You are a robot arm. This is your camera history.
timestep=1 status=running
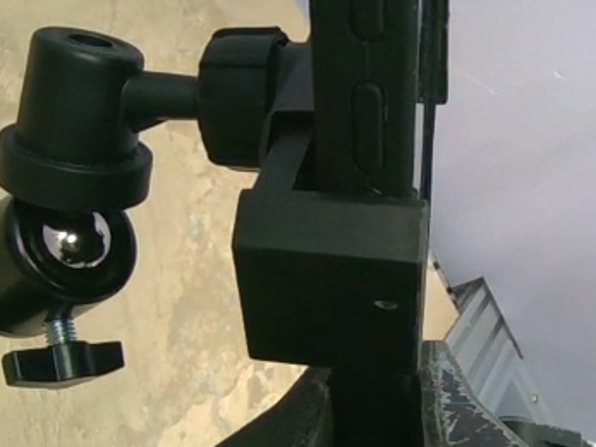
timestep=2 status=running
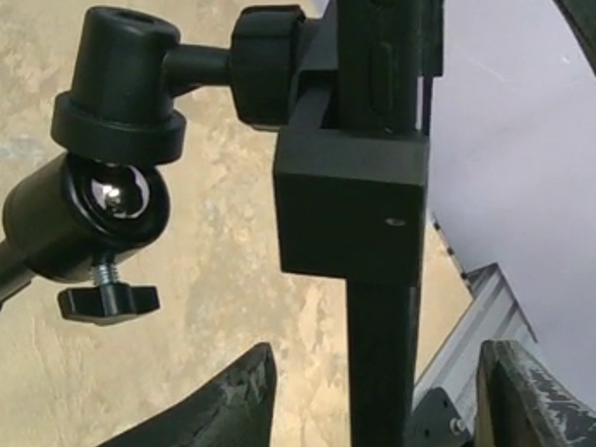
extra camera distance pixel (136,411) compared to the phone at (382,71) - 314 millimetres
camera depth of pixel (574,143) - 662 millimetres
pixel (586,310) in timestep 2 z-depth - 722 millimetres
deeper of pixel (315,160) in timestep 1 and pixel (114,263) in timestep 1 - pixel (114,263) in timestep 1
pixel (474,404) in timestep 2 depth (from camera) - 641 millimetres
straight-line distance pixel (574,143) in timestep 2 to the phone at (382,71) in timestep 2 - 612 millimetres
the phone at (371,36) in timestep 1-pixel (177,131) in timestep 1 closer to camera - the phone at (371,36) in timestep 1
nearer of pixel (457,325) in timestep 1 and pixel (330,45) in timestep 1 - pixel (330,45) in timestep 1
